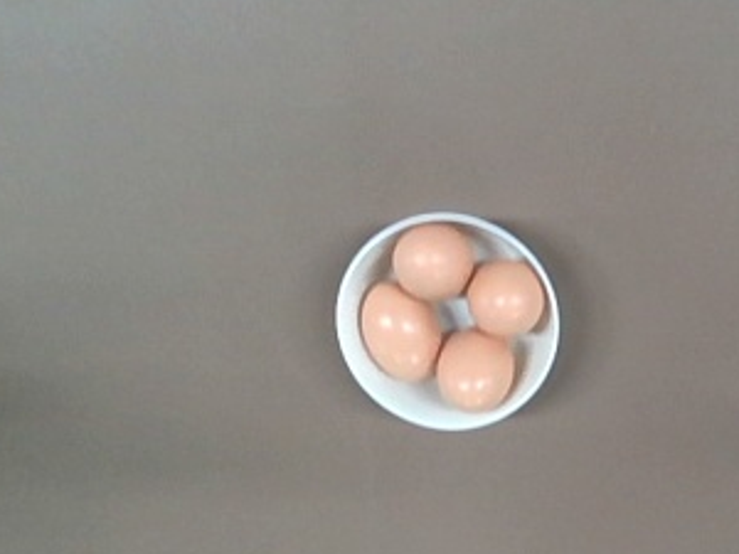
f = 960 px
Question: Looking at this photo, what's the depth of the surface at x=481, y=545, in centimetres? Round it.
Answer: 59 cm.

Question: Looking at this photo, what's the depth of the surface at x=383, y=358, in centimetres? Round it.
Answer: 52 cm.

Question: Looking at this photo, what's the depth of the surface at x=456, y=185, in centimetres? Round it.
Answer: 53 cm.

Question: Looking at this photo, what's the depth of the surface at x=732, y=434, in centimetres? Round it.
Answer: 53 cm.

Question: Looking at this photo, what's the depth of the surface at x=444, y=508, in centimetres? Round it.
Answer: 58 cm.

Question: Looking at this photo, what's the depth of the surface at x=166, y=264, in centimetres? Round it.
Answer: 58 cm.

